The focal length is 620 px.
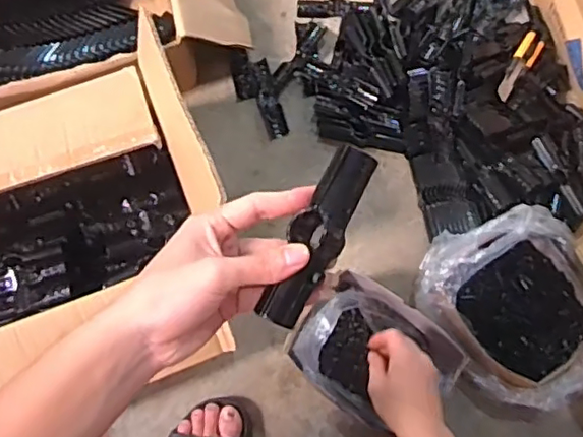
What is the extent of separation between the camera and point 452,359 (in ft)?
2.71

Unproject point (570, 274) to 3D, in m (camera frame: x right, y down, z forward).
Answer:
(0.381, 0.077, 0.830)

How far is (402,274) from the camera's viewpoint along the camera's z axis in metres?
0.91

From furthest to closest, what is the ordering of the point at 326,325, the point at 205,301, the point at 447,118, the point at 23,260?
the point at 447,118, the point at 23,260, the point at 326,325, the point at 205,301

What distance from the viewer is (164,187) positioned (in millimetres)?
888

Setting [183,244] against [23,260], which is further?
[23,260]

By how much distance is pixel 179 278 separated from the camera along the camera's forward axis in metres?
0.39

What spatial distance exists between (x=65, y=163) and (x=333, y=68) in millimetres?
428

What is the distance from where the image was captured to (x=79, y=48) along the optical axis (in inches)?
36.87

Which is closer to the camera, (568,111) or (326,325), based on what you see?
(326,325)

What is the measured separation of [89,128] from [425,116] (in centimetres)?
47.4

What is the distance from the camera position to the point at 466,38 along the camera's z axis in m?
0.95

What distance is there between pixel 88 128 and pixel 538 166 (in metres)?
0.63

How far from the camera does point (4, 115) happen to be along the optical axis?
84.9 cm

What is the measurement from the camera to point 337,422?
839mm

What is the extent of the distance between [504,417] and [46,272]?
64.8 centimetres

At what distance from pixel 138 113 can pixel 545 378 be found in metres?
0.63

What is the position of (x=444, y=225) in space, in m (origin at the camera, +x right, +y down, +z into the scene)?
(0.222, 0.010, 0.893)

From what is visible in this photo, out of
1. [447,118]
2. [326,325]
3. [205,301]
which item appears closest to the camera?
[205,301]

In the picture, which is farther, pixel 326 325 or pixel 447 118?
pixel 447 118

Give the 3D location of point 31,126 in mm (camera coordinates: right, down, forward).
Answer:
(-335, -118, 818)

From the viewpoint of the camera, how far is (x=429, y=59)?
93.9 centimetres

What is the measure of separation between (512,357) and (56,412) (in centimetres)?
61.7
